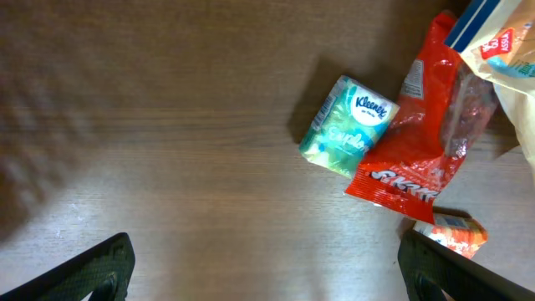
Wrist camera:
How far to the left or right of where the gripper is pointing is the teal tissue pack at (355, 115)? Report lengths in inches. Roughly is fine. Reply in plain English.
With respect to the gripper tips, the lateral displacement of the teal tissue pack at (355, 115) is 3 inches right.
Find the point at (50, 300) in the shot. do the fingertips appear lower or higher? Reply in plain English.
The fingertips are higher in the shot.
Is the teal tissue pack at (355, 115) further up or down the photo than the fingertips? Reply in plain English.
The teal tissue pack at (355, 115) is further up in the photo.
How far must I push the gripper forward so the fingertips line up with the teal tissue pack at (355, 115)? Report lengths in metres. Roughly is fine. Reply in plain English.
The fingertips would come level with the teal tissue pack at (355, 115) after a forward move of 0.13 metres.
